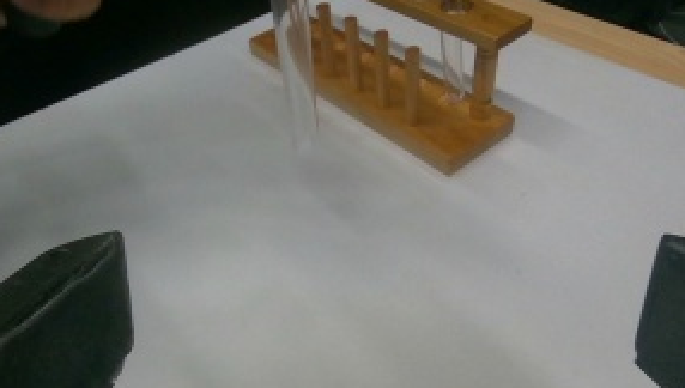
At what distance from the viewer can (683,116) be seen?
1.238 feet

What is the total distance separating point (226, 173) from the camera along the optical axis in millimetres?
367

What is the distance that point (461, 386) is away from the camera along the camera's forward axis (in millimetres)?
243

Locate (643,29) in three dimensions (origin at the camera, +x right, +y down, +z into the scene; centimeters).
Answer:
(91.2, -49.7, 162.5)

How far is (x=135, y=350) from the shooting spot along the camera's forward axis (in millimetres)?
269

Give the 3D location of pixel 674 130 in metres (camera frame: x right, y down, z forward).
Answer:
(0.229, -0.044, 0.367)

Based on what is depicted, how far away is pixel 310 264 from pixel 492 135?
0.15 meters

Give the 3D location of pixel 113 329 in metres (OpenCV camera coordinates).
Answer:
(-0.036, 0.021, 0.078)

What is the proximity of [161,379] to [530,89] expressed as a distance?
33.5 cm

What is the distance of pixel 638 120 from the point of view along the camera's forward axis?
377 mm

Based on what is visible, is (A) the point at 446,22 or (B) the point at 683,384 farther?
(A) the point at 446,22

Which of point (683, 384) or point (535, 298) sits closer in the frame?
point (683, 384)

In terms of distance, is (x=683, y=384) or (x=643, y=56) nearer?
(x=683, y=384)

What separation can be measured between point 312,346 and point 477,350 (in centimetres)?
8.3

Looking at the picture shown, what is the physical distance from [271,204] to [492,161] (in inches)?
5.94

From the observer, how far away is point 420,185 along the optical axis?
1.129ft

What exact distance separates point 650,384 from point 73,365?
255 millimetres

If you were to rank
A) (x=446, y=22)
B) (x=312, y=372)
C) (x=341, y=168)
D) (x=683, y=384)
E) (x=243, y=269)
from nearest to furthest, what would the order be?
(x=683, y=384) < (x=312, y=372) < (x=243, y=269) < (x=446, y=22) < (x=341, y=168)

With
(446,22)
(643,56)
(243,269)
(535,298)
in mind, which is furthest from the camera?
(643,56)

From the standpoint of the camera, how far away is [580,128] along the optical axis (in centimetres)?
37.6

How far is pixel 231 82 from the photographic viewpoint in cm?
45.5

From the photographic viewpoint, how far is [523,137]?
373 mm

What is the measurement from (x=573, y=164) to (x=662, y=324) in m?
0.29
